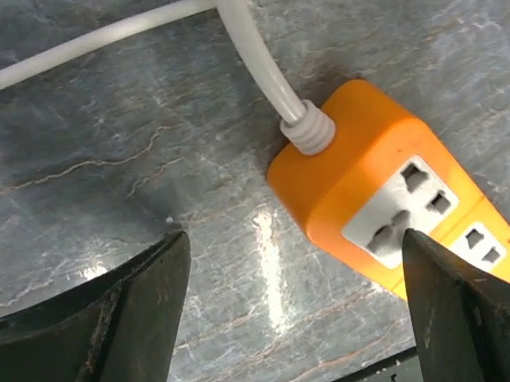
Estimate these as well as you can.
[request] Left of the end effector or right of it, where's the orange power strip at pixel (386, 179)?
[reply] right
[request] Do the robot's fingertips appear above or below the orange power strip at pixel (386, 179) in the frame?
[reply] below
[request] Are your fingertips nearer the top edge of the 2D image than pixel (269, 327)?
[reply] yes
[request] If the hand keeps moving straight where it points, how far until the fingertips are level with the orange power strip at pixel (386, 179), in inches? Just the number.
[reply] 0.3
